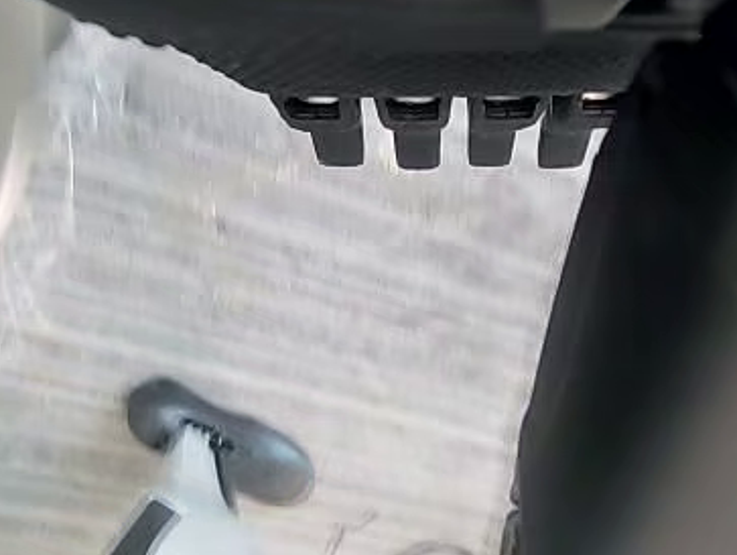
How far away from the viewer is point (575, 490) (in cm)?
6.2

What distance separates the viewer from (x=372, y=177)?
0.593 meters

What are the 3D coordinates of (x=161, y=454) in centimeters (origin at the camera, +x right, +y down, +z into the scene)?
(-19.7, 17.0, 61.1)

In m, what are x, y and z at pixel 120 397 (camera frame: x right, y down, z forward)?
(-0.228, 0.111, 0.596)

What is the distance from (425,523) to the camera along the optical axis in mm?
678

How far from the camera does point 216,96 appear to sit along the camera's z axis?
1.827 feet

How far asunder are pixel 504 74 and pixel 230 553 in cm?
41.5

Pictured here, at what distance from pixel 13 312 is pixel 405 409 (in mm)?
372

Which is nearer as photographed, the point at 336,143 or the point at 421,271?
the point at 336,143

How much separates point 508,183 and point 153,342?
38.0cm

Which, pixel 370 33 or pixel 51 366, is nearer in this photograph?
pixel 370 33

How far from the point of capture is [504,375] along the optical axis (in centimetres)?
66.1

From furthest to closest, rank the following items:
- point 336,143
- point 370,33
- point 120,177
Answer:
point 120,177 → point 336,143 → point 370,33

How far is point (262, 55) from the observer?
0.069 meters

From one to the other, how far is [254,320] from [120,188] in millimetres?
165

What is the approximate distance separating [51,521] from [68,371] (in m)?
0.150

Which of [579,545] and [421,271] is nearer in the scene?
[579,545]

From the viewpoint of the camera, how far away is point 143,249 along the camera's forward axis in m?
0.573

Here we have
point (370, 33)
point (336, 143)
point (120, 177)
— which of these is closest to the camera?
point (370, 33)

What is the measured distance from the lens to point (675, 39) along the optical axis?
0.158 ft

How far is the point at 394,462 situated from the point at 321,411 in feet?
0.333

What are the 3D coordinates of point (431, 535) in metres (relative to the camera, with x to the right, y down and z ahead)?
(0.072, 0.291, 0.681)

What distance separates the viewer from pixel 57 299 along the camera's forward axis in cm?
57.0
